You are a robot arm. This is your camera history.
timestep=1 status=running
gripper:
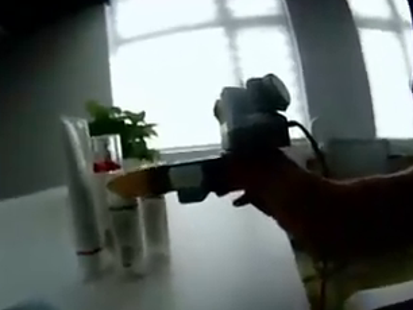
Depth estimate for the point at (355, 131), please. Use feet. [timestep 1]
7.4
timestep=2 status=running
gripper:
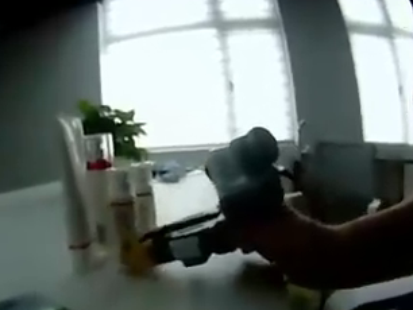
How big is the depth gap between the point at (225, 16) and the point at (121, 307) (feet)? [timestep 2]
7.2
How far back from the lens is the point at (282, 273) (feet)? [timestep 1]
0.9
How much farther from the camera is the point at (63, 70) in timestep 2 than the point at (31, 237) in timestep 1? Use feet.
6.3
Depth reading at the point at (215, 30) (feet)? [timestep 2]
8.0
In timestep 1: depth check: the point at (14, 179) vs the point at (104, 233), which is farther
point at (14, 179)
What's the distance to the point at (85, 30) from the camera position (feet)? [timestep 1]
7.9
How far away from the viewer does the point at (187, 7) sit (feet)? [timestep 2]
8.0
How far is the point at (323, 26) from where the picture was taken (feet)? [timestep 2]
7.6
